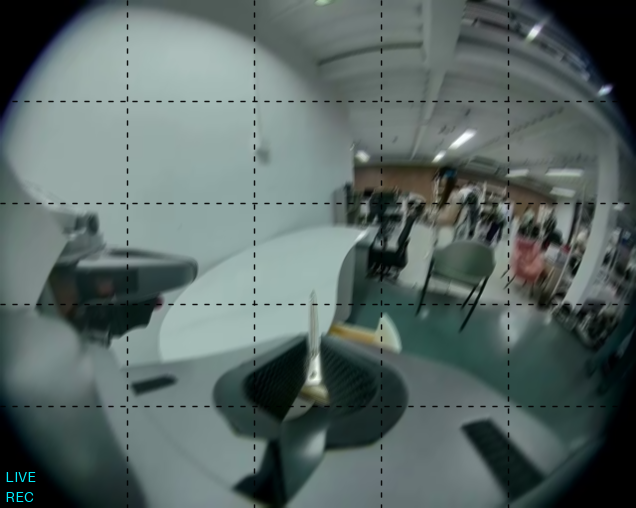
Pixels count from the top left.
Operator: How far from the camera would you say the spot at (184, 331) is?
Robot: roughly 11.6 inches
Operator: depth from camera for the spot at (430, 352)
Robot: roughly 32.8 inches
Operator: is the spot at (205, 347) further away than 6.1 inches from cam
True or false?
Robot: true
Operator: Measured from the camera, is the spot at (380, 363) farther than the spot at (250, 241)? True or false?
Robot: false
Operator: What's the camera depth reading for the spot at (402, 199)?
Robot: roughly 138.0 inches
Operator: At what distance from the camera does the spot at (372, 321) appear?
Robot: roughly 46.5 inches
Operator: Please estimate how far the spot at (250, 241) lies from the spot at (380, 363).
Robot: roughly 34.5 inches
